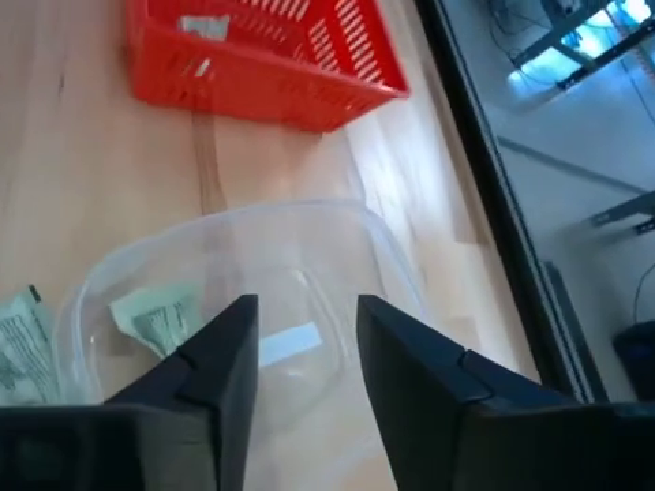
Measured at the fingertips, my distance to the red basket at (x=300, y=70) is 14.0 centimeters.
Measured left/right from the fingertips, the small packet at (x=156, y=314) sits 5.6 centimeters to the left.
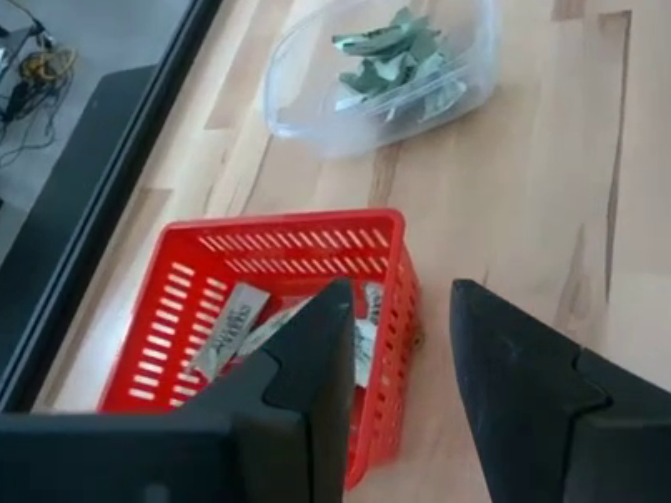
Measured at the fingertips, my distance to the red basket at (x=285, y=253) is 18.7 centimeters.
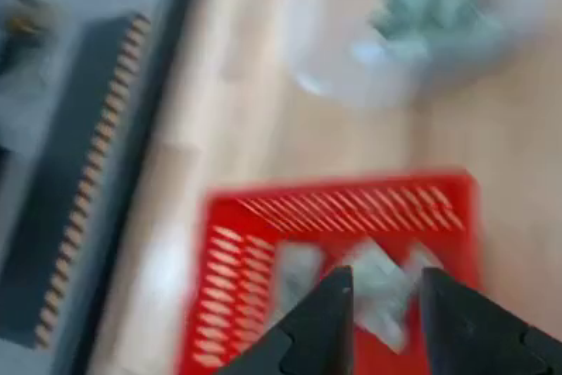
Measured at the fingertips, my distance to the red basket at (x=403, y=210) is 12.3 centimeters.
